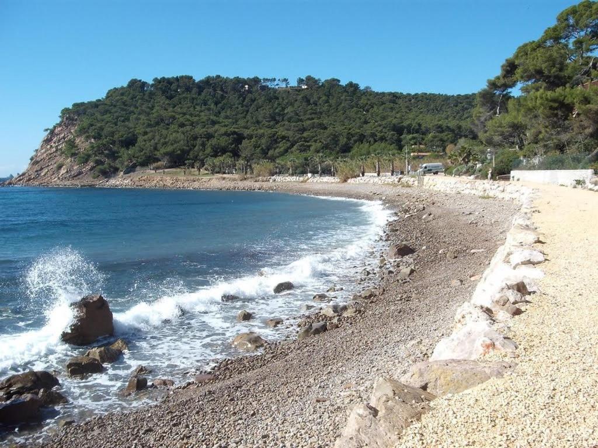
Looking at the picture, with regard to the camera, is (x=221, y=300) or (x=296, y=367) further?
(x=221, y=300)

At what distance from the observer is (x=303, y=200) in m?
55.1

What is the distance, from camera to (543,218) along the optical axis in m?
14.8

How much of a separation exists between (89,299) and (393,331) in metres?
6.34

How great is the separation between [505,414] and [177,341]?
7114mm

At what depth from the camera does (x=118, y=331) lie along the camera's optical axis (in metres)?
10.1

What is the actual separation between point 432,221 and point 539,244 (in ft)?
48.9

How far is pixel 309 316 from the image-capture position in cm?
1052

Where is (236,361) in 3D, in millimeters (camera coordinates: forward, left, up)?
(8117, 1085, -2386)

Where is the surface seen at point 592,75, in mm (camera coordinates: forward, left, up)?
(33844, -21139, 10706)

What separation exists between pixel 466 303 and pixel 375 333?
6.38 feet

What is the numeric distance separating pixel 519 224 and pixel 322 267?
6.13 m

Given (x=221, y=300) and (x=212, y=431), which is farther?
(x=221, y=300)

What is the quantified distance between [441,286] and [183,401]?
7.25 m

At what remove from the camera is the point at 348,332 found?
29.7 feet

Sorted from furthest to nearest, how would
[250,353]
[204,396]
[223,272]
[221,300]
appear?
[223,272], [221,300], [250,353], [204,396]

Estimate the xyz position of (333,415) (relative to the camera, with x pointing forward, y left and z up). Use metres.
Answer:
(5.23, -0.38, -2.13)

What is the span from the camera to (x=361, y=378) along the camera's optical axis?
6.42 meters

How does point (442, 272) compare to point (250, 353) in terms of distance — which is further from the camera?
point (442, 272)

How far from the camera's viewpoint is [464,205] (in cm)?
3058

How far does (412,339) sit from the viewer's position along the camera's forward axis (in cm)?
770

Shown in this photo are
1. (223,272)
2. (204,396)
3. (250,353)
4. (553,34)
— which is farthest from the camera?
(553,34)

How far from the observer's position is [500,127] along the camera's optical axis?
4425cm
